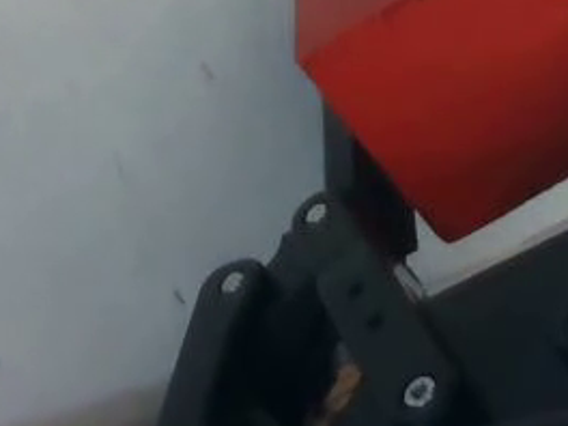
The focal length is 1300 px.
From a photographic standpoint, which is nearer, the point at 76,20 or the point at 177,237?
the point at 76,20

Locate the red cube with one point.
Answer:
[463,22]

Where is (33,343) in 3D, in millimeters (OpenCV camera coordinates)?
(-72, 38, 380)

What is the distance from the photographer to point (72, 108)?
0.346 meters

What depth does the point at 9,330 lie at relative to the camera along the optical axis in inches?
14.90

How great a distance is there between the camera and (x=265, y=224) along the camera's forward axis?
0.361 m

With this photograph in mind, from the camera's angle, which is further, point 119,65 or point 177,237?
point 177,237

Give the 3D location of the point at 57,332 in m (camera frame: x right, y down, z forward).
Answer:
(-0.065, 0.034, 0.379)

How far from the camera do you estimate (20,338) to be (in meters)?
0.380

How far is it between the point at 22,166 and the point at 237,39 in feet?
0.225

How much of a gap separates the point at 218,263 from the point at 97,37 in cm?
7.2

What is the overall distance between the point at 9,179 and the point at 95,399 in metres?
0.074

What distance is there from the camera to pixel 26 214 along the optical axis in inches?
14.21

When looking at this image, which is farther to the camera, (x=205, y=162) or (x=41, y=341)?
(x=41, y=341)

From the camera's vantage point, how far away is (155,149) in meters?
0.351

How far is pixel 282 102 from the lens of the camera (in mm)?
345

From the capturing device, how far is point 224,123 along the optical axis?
0.348m

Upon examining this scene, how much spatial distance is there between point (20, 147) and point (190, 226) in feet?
0.164
